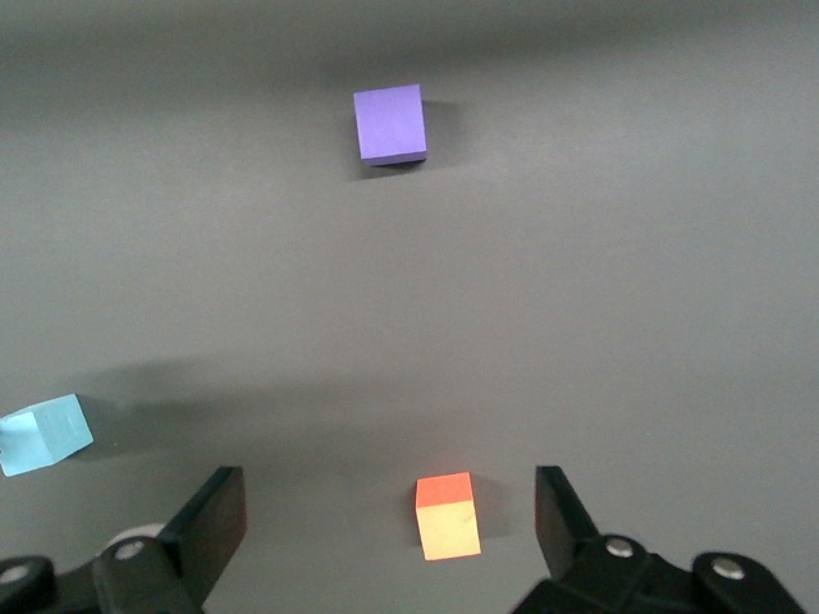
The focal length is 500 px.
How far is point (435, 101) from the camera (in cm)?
50.3
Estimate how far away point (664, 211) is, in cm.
51.2
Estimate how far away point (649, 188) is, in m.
0.508
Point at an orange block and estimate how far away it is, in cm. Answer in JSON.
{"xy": [447, 514], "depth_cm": 51.5}
